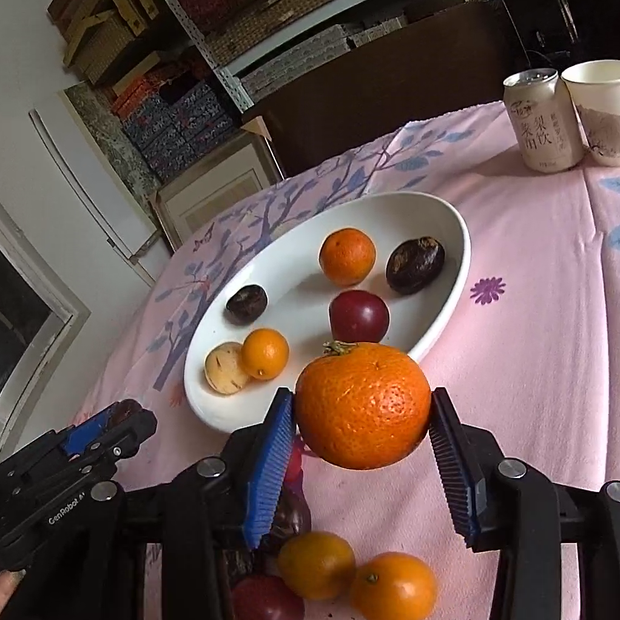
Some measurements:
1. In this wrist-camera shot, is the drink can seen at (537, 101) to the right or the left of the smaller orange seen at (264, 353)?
right
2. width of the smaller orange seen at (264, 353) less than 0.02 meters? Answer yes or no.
no
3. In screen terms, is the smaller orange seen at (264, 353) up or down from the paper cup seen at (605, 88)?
down
